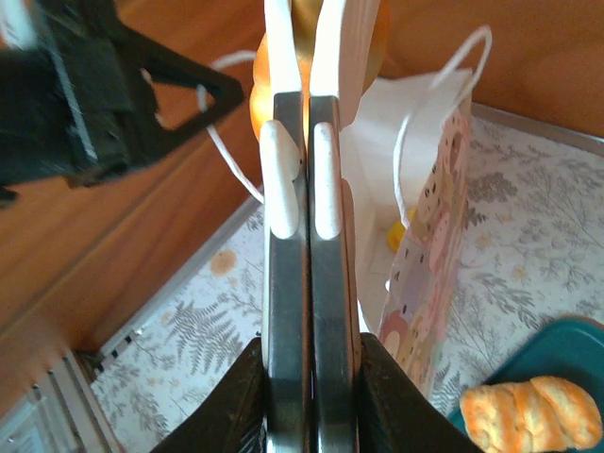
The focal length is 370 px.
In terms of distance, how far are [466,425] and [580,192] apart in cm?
32.8

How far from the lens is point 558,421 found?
31.8 cm

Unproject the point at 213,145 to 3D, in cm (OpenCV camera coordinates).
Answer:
(-14.3, -13.5, 58.7)

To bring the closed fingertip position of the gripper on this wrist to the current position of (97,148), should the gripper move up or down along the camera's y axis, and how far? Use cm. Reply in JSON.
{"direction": "up", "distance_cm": 6.4}

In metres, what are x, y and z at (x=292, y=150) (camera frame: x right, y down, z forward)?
(-0.003, -0.019, 0.089)

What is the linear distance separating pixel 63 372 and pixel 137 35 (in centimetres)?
60.0

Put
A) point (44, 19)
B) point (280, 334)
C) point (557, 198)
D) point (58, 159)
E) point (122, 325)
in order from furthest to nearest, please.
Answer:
point (122, 325)
point (557, 198)
point (58, 159)
point (44, 19)
point (280, 334)

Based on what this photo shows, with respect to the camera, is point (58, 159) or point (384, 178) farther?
point (384, 178)

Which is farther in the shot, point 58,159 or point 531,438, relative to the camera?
point 531,438

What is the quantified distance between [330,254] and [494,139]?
0.556 meters

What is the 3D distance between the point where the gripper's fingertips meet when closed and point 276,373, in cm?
2.2

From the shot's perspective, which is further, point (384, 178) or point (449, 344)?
point (449, 344)

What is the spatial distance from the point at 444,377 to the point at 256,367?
15.60 inches

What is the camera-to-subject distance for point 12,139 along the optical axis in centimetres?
14.1

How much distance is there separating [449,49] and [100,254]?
62.0 centimetres

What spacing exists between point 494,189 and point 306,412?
0.510m

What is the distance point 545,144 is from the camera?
1.676ft

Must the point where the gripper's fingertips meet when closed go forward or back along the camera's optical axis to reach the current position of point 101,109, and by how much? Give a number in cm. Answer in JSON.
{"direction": "forward", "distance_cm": 4.6}

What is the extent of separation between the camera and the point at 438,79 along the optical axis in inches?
10.37

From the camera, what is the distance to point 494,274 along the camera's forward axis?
1.459ft

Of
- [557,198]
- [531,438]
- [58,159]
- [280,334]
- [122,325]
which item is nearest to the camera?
[280,334]

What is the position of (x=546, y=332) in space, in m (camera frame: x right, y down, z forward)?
(0.261, 0.110, 0.390)

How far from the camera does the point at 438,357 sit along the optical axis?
417 millimetres

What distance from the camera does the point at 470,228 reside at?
0.484 metres

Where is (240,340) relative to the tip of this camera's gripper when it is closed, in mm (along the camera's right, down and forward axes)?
(-90, 121, 416)

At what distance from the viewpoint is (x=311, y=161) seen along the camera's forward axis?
89 mm

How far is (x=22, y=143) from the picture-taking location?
0.470 ft
